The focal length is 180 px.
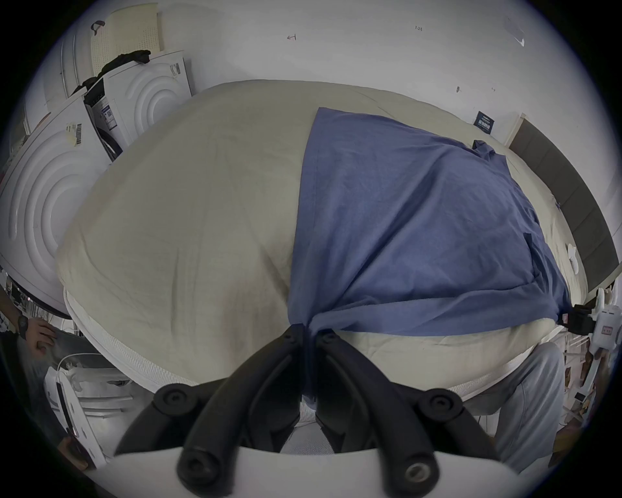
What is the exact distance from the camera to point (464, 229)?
0.176m

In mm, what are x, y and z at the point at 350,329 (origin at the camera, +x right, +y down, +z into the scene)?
(29, 60, 127)

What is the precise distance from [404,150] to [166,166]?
1.412 ft

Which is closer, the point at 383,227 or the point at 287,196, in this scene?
the point at 383,227

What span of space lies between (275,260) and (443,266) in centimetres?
16.6

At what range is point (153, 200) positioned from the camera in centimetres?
20.4

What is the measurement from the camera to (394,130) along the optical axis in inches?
12.15

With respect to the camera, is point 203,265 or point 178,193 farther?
point 178,193

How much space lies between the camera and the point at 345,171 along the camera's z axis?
0.220 m

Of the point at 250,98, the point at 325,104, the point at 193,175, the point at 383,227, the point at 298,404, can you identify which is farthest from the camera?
the point at 250,98

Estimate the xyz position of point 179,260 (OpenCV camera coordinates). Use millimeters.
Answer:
(-137, 11, 159)

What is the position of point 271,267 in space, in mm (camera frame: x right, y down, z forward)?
(-36, 16, 161)

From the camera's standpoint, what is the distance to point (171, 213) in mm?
190

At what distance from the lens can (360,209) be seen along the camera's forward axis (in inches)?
7.41

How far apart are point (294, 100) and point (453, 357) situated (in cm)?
62.0

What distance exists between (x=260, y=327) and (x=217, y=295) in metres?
0.049

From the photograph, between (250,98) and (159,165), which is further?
(250,98)

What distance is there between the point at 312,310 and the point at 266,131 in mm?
323

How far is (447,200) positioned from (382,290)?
0.170 metres

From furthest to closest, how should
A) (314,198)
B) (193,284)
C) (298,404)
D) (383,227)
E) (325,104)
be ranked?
(325,104), (314,198), (383,227), (193,284), (298,404)

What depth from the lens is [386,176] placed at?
22.2cm

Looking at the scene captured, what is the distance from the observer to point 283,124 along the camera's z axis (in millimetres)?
309

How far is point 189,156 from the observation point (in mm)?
257
